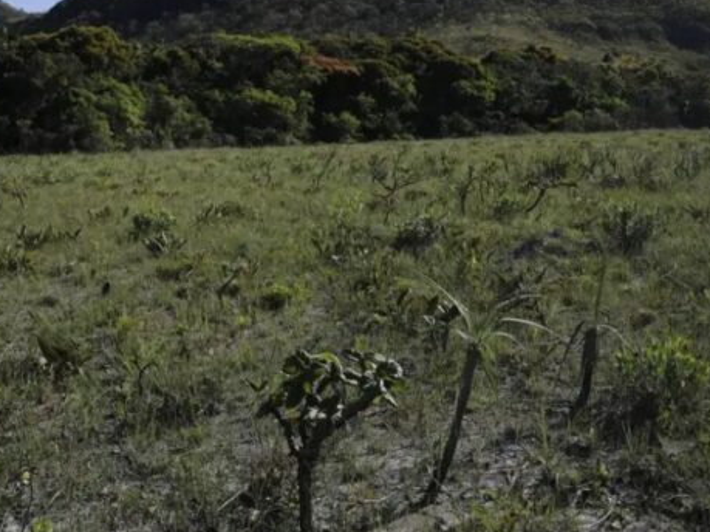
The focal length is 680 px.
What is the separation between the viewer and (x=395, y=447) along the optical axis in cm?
409

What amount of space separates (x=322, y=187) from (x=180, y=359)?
7.92 metres

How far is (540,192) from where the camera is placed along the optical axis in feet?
35.1

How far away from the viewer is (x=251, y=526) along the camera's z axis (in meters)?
3.28

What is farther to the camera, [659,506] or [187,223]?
[187,223]

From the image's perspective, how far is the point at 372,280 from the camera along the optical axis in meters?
6.95

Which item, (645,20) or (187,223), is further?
(645,20)

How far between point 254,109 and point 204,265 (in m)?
24.4

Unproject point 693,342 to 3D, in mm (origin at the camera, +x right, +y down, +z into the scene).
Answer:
(2520, 573, 5584)

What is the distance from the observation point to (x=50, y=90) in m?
27.8

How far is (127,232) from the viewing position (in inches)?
355

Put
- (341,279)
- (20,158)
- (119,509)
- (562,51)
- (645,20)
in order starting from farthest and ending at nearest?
(645,20), (562,51), (20,158), (341,279), (119,509)

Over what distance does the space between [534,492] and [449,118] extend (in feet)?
106

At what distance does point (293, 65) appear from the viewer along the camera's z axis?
35.4 m

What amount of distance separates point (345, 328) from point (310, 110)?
93.9ft

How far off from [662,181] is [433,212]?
4825 millimetres

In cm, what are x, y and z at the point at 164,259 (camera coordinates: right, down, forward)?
(-228, -8, 783)

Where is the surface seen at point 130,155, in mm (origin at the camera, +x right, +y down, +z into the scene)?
(-6858, -3386, 19786)

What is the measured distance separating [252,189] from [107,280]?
594 centimetres

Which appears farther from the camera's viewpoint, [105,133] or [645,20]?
[645,20]

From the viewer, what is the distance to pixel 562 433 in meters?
4.28

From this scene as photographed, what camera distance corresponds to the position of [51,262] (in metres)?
7.54

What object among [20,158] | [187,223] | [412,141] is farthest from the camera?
[412,141]
